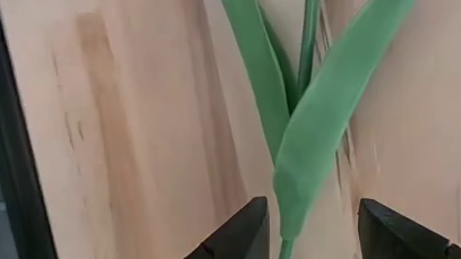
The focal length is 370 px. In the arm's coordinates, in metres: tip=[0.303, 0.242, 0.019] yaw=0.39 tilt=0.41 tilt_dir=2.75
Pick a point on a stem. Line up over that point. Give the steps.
Stem: at (286, 245)
Going straight down, the gripper lands at: (337, 191)
Error right in the picture ~ -0.019 m
Error up in the picture ~ -0.022 m
Picture right, in the arm's axes = (cos(yaw), sin(yaw)) = (cos(0.39), sin(0.39)) = (0.925, 0.380)
Picture up, in the arm's axes = (-sin(yaw), cos(yaw)) = (-0.380, 0.925)
Move = error right * picture right + error up * picture up = -0.019 * (0.925, 0.380) + (-0.022) * (-0.380, 0.925) = (-0.009, -0.028) m
Goal = tip + move = (0.303, 0.242) + (-0.009, -0.028) = (0.294, 0.214) m
Length of the move = sqrt((-0.009)**2 + (-0.028)**2) = 0.029 m
Lined up already (within 0.02 m)? 0.029 >= 0.02, so no
